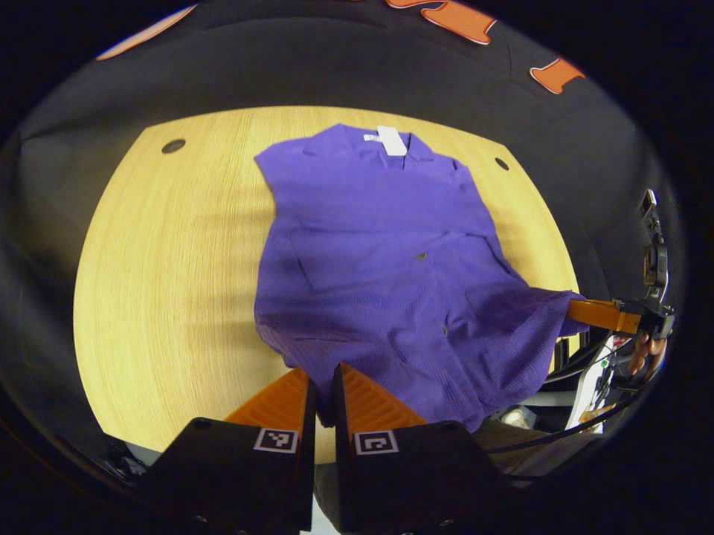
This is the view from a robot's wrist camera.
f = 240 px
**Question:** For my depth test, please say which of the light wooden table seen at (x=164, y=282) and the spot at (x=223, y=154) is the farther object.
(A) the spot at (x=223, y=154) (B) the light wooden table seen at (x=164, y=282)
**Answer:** (A)

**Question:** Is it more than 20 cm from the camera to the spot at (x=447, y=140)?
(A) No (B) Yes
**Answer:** (B)

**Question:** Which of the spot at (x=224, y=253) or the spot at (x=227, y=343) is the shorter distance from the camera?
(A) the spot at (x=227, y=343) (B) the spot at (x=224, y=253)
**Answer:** (A)

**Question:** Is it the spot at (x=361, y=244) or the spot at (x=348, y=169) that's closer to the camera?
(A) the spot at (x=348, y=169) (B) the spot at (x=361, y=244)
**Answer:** (B)

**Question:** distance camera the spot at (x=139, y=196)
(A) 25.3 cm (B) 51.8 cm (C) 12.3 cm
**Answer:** (A)

